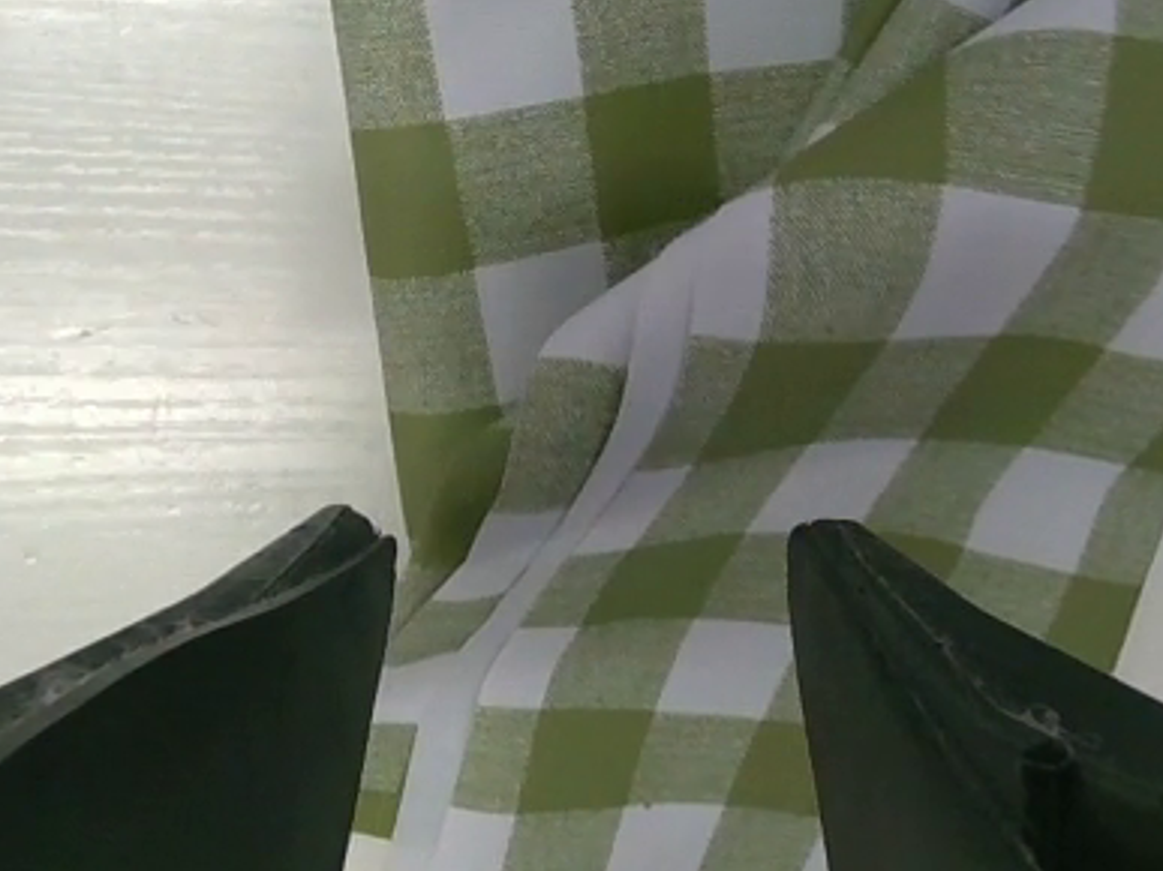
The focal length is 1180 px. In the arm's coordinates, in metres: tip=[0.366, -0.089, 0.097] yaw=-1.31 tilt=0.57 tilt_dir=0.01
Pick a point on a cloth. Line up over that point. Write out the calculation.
Cloth: pixel (809, 28)
Spot straight below the gripper: (571, 483)
Error right in the image: about 0.048 m
Error up in the image: about 0.062 m
Image right, in the arm's axes = (cos(yaw), sin(yaw)) = (cos(-1.31), sin(-1.31)) = (0.258, -0.966)
Image up, in the arm's axes = (-sin(yaw), cos(yaw)) = (0.966, 0.258)
Move = error right * image right + error up * image up = 0.048 * (0.258, -0.966) + 0.062 * (0.966, 0.258) = (0.072, -0.030) m
Target = tip + move = (0.366, -0.089) + (0.072, -0.030) = (0.438, -0.119) m
Distance to move = sqrt(0.072^2 + (-0.030)^2) = 0.078 m
Already lined up (within 0.02 m)? 0.078 >= 0.02, so no
